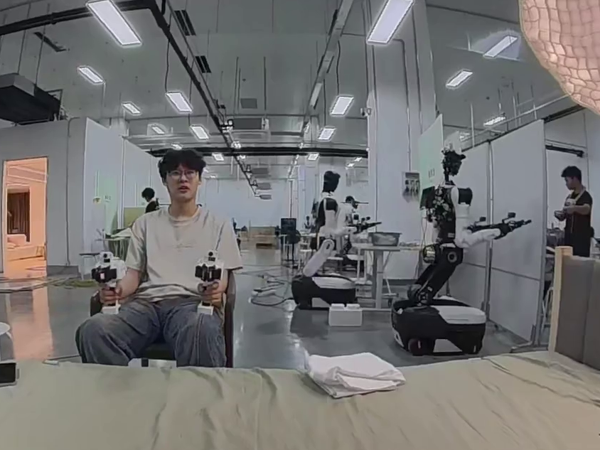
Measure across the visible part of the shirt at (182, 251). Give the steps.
Physical span ≈ 30.5 cm
Opposite edges: (179, 219), (188, 296)
Apparent span = √((188 - 179)² + (296 - 219)²) = 78 px
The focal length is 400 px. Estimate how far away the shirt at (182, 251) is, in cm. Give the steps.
Distance = focal length × physical span / apparent span = 400 × 30.5 / 78 = 156.4 cm
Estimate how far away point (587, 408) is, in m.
0.76
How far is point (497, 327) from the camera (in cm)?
336.8
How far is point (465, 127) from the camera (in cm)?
762.7
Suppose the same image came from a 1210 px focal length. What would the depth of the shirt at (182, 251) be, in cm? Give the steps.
Distance = focal length × physical span / apparent span = 1210 × 30.5 / 78 = 473.1 cm
